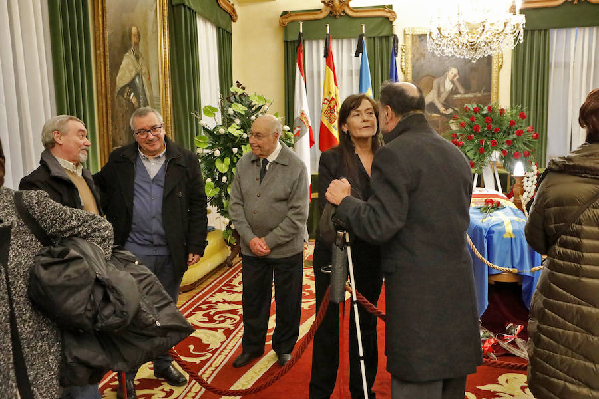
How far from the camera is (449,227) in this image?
1997 millimetres

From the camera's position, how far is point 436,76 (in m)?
8.40

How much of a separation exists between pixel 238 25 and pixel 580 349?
323 inches

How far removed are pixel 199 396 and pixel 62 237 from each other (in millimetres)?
1810

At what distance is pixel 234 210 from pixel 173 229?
0.59 metres

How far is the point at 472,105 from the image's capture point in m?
5.99

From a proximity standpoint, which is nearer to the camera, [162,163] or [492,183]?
[162,163]

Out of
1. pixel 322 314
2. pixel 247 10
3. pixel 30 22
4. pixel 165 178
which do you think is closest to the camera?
pixel 322 314

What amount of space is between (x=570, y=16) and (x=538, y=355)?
24.7 feet

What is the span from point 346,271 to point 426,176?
0.67 metres

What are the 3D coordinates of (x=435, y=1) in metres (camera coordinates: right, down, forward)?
(2.32, -3.37, 8.26)

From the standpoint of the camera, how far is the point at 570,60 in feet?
26.5

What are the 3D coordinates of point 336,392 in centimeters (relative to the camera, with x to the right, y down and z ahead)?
(24, 126, 315)

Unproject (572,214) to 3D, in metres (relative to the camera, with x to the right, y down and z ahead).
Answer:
(1.15, 0.06, 2.05)

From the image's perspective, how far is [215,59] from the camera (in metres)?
7.92

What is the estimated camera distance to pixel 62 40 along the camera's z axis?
4336 millimetres

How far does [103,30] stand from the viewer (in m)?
4.88

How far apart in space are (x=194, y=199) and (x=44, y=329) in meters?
1.73

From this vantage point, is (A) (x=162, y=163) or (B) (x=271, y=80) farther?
(B) (x=271, y=80)

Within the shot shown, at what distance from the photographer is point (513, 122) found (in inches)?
209

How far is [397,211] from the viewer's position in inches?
76.8

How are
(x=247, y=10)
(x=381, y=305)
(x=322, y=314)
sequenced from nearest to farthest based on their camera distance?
(x=322, y=314) < (x=381, y=305) < (x=247, y=10)

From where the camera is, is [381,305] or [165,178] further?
[381,305]
